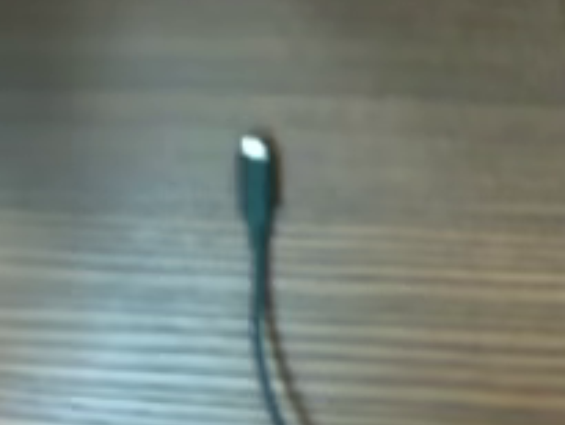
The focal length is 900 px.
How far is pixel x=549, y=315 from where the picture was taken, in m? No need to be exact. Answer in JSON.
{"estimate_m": 0.31}
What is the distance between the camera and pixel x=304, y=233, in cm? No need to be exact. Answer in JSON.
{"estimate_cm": 33}
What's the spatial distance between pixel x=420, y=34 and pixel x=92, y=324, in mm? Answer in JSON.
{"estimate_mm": 173}
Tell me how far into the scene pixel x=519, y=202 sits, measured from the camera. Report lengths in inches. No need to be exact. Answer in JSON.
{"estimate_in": 12}
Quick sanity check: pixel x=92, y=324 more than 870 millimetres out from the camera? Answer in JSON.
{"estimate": false}
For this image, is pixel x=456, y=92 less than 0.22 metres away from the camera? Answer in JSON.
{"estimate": false}
